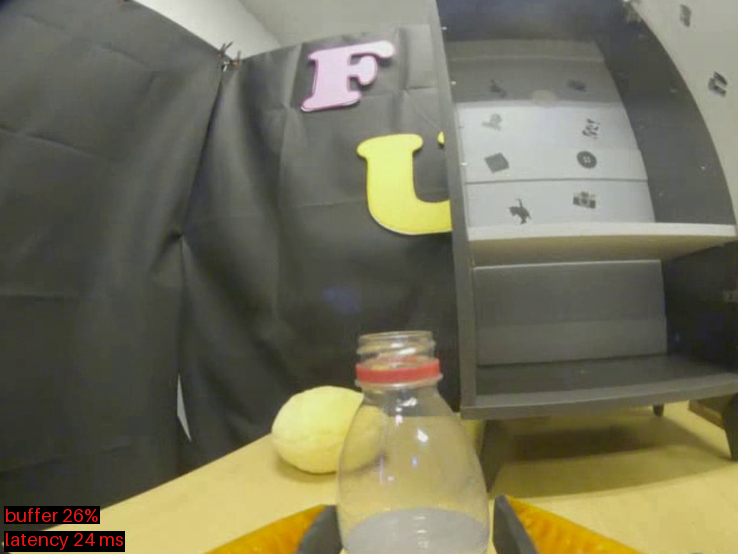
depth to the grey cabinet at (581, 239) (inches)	16.2
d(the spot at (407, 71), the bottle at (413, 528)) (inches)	48.4
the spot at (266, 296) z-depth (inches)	38.0
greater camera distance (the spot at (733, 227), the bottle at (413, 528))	spot at (733, 227)
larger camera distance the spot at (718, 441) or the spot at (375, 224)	spot at (375, 224)
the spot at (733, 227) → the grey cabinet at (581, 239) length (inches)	8.5
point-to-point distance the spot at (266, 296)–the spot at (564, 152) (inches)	31.3
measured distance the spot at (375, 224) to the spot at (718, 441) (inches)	34.2
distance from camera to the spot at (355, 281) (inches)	35.7
